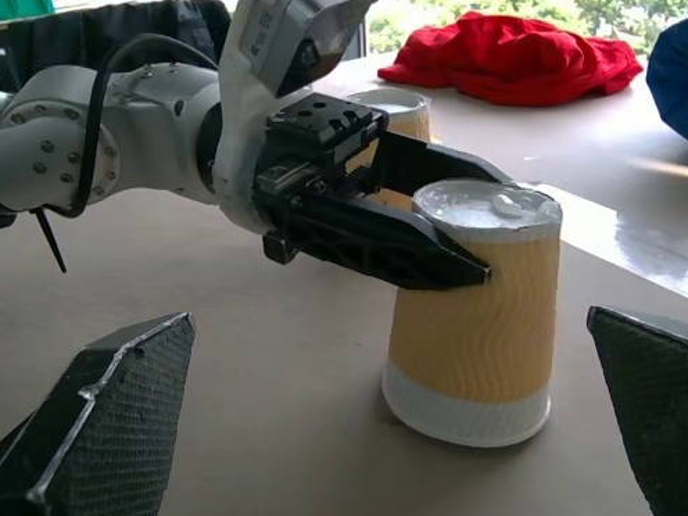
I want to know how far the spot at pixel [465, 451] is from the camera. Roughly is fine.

The camera is 21cm from the spot at pixel [465, 451].

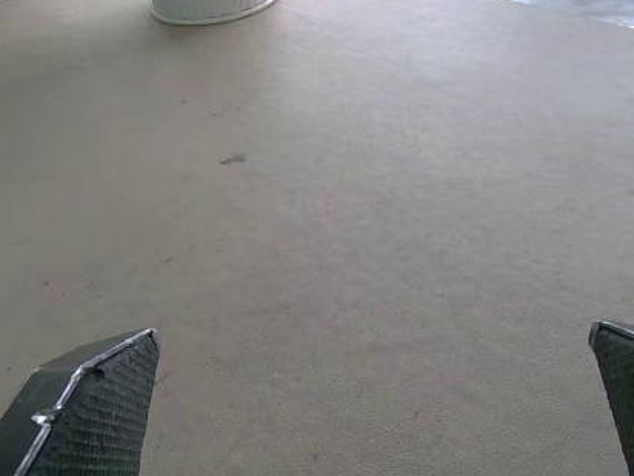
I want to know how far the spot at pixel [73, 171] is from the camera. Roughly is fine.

The camera is 22cm from the spot at pixel [73, 171].

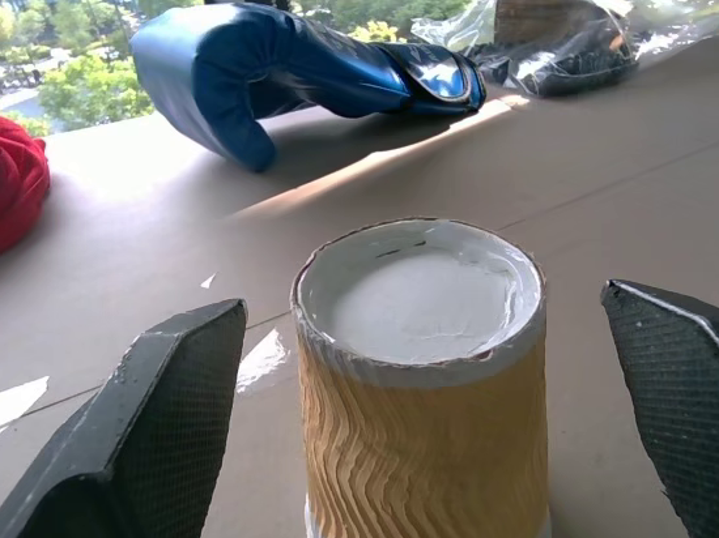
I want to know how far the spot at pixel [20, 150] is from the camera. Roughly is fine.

The camera is 34cm from the spot at pixel [20, 150].

